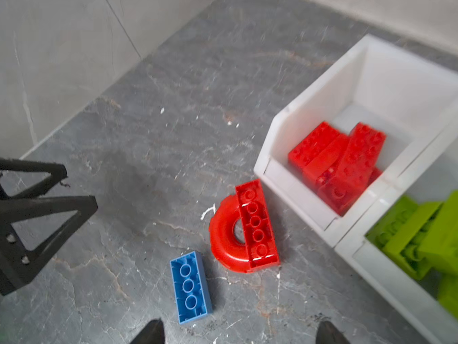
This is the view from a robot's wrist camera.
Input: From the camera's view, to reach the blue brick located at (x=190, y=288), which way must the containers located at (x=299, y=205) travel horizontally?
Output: left
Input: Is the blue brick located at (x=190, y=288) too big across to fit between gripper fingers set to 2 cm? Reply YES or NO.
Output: YES
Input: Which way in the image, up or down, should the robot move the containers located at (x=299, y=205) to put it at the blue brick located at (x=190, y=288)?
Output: down
